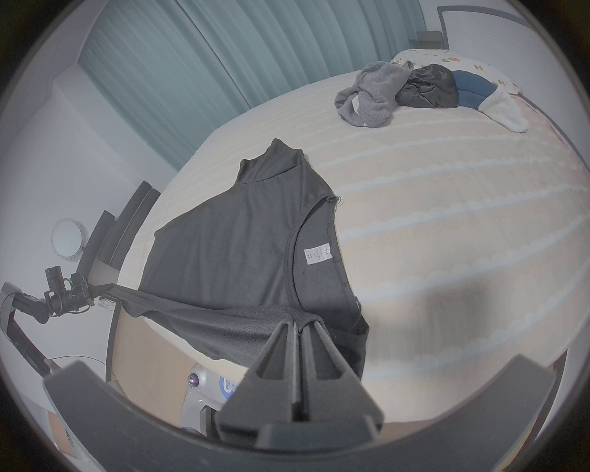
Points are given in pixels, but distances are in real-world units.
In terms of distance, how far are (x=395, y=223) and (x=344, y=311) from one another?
0.121 meters

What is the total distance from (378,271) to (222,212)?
324 mm

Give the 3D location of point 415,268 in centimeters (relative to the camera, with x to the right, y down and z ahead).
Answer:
(12.8, 3.4, 14.2)

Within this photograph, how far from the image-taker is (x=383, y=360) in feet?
0.373

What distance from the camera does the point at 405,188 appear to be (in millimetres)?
190

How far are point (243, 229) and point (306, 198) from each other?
0.123 m

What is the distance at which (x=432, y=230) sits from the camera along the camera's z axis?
0.150 metres

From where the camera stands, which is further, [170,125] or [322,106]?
[170,125]

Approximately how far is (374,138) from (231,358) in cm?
43.5

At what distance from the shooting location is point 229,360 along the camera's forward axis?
0.538ft

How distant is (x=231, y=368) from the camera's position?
0.161m

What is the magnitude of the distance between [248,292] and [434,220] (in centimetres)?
25.6

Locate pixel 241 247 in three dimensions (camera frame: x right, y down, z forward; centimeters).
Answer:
(-8.9, 1.9, 25.5)

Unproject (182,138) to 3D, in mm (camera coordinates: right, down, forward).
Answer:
(-1496, -1302, 1629)

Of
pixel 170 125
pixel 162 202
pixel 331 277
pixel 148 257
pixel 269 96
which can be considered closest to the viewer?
pixel 331 277

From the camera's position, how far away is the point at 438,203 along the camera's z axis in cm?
15.9

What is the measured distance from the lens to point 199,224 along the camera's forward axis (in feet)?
1.166

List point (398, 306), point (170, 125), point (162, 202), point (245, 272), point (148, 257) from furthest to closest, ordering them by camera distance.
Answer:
point (170, 125) → point (162, 202) → point (148, 257) → point (245, 272) → point (398, 306)

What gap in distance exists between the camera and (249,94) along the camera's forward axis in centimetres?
112.1

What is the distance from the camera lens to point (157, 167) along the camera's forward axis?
1.889m

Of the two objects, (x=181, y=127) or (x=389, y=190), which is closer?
(x=389, y=190)

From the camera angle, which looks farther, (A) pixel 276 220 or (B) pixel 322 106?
(B) pixel 322 106

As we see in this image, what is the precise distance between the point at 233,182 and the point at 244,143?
26.4 centimetres
